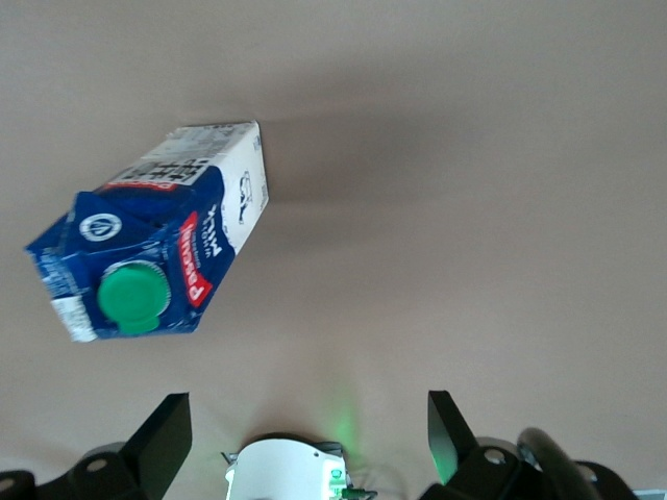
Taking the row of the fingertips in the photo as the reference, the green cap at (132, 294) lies above it.
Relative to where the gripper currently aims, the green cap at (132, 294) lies 9.2 cm left and 3.3 cm up.
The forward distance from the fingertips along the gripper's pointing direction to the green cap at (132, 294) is 4.5 cm.
